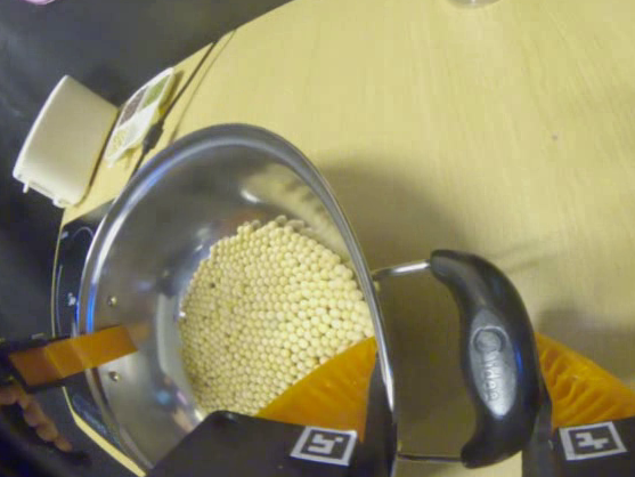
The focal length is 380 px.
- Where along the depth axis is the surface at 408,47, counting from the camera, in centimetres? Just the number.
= 26.1
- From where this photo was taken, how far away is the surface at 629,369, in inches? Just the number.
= 4.8
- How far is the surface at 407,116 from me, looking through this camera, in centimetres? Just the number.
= 24.0
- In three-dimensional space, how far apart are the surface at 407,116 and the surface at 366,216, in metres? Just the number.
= 0.087
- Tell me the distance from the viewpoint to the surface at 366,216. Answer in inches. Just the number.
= 9.3
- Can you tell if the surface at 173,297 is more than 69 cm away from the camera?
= No.
